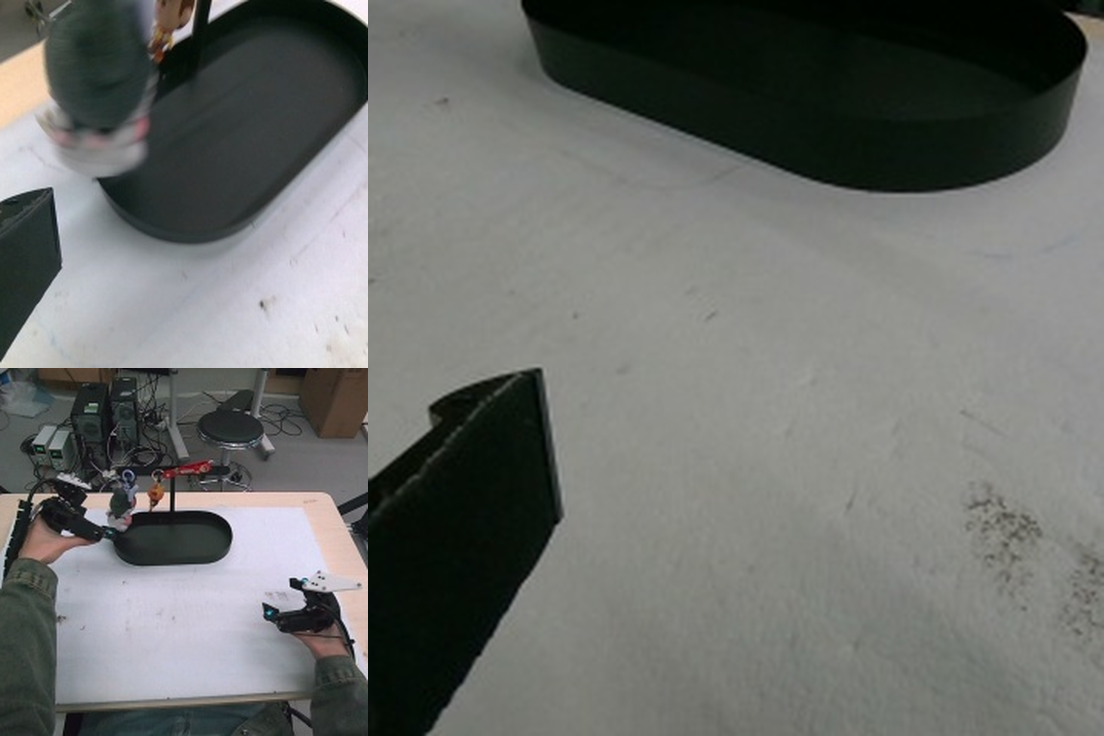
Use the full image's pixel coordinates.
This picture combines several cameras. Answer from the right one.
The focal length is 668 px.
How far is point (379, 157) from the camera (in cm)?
29.3
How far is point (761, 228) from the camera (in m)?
0.244
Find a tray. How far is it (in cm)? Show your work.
Location: (811, 78)
Edge pixels: (590, 97), (1074, 97)
Size in the image = 1074 − 590 = 484 px
Physical size ≈ 21.9 cm
Distance from the camera = focal length × physical size ÷ size in the image = 668 × 21.9 ÷ 484 = 30.2 cm
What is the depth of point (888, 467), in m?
0.171
